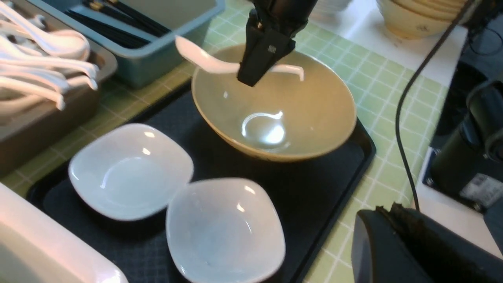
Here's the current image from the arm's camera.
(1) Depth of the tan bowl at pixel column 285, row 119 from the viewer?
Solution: 0.547 m
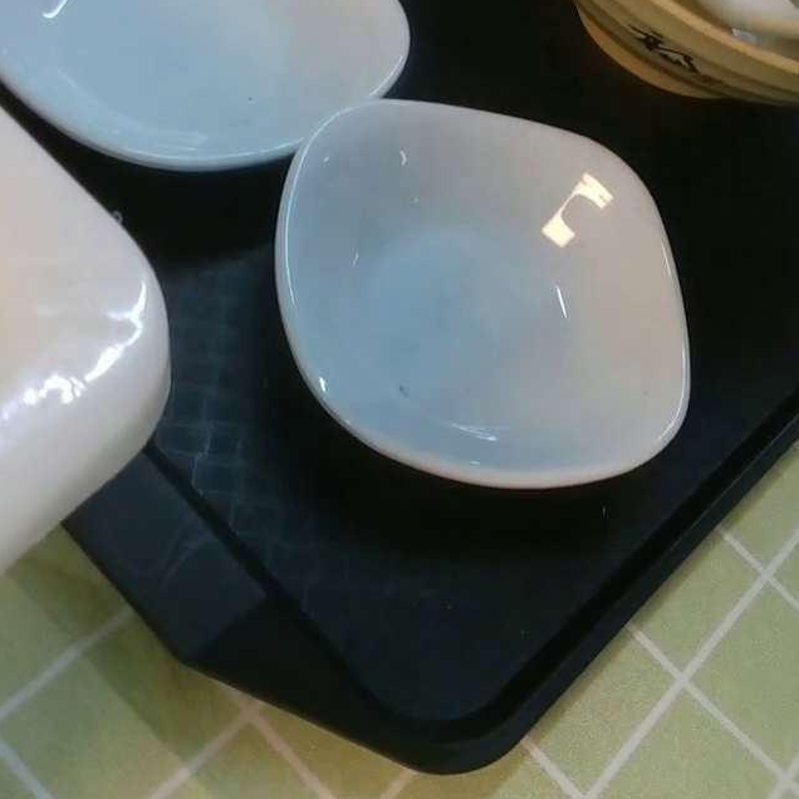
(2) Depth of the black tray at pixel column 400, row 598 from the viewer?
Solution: 0.308 m
